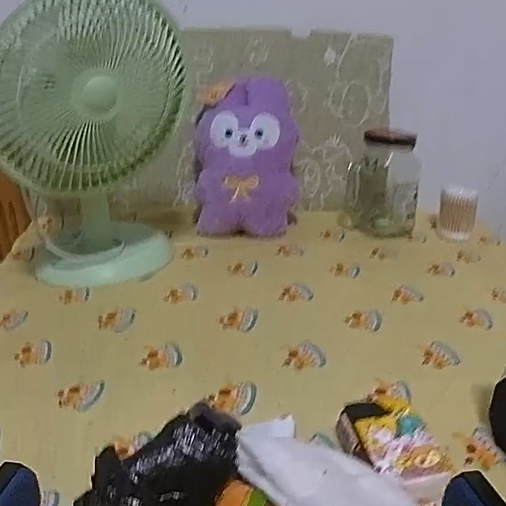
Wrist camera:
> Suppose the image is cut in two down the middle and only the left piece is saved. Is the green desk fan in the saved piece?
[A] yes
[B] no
A
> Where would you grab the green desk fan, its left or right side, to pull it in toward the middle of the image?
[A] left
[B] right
B
